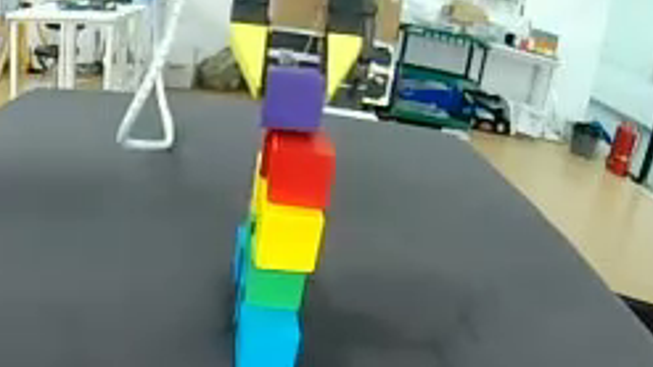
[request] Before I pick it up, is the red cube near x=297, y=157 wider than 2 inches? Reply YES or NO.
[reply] NO.
